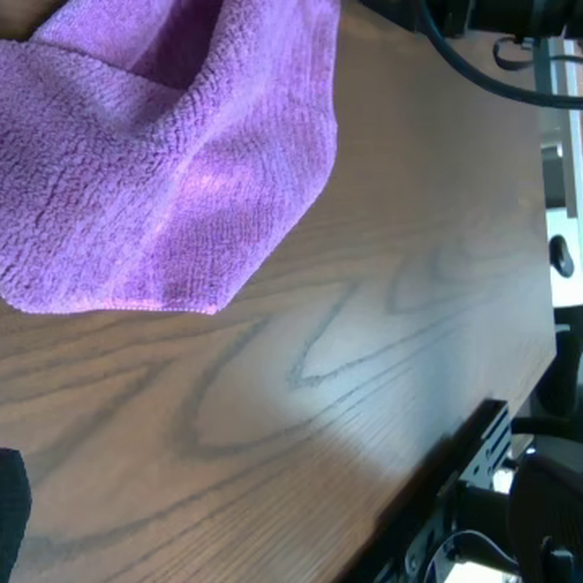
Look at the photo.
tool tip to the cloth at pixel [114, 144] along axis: 0.143 m.
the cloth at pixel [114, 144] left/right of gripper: Left.
